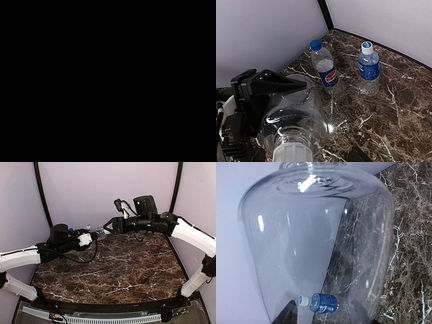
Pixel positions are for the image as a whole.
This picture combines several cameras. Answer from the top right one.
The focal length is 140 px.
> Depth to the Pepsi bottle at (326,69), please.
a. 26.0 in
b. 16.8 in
b
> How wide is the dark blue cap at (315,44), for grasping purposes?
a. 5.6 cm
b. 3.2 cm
b
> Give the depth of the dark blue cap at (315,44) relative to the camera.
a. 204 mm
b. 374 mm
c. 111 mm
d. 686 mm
b
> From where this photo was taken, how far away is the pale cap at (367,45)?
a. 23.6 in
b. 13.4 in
b
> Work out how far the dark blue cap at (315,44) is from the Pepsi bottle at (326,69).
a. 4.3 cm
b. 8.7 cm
b
